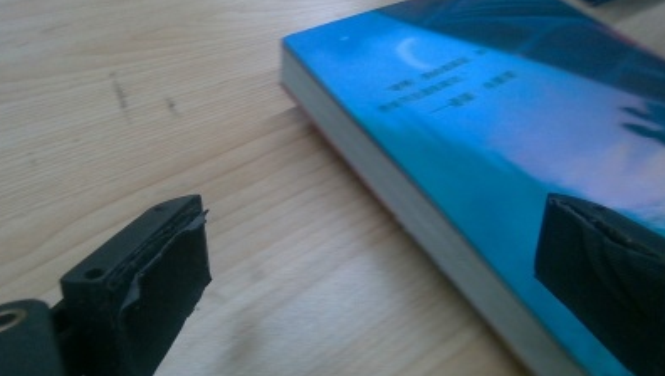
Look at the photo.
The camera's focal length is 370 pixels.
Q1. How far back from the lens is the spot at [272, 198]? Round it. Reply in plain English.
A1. Depth: 16 centimetres.

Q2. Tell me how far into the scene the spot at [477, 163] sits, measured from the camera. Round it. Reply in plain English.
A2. I'd say 13 centimetres.

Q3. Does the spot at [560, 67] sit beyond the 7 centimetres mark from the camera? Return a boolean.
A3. True

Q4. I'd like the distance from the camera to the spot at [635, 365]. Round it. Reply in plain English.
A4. About 7 centimetres.

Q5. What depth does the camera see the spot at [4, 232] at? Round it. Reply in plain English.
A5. The depth is 14 centimetres.

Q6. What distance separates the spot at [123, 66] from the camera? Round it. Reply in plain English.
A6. 20 centimetres or so.

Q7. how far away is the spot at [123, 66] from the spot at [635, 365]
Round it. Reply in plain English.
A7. Looks like 24 centimetres.

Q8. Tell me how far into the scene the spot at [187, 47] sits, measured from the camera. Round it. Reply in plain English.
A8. Around 21 centimetres.

